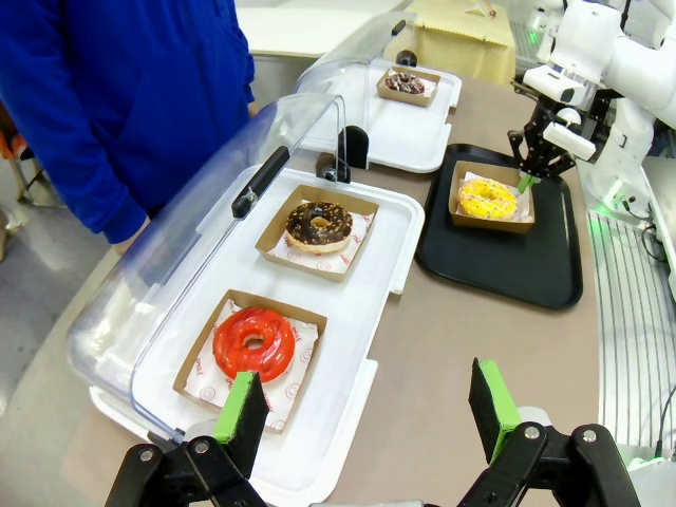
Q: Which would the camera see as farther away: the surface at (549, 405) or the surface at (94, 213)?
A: The surface at (94, 213).
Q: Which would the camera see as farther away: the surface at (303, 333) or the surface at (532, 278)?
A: The surface at (532, 278).
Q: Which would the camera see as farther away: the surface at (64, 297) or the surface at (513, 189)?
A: The surface at (64, 297).
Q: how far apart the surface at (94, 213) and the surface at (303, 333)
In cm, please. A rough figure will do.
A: 39 cm.
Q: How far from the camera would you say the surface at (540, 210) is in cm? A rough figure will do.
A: 61 cm.
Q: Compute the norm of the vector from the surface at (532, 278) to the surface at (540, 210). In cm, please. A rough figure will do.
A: 16 cm.
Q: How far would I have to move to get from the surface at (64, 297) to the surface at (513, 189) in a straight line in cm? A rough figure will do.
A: 179 cm.
